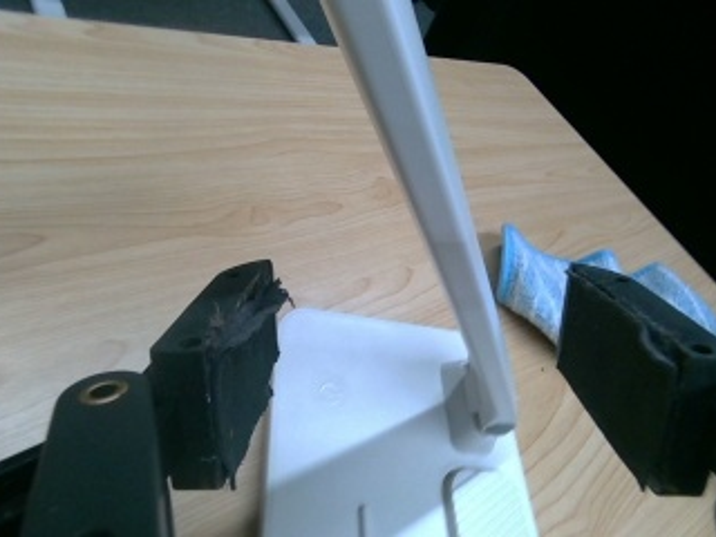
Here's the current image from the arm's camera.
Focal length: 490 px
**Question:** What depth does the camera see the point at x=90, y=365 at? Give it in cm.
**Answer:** 20.0

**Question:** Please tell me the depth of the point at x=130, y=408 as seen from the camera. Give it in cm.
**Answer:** 6.4

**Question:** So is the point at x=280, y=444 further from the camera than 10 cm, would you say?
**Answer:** Yes.

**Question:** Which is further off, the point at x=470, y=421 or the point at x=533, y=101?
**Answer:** point at x=533, y=101

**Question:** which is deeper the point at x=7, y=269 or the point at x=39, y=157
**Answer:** point at x=39, y=157

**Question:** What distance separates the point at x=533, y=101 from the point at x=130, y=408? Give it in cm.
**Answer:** 57.6

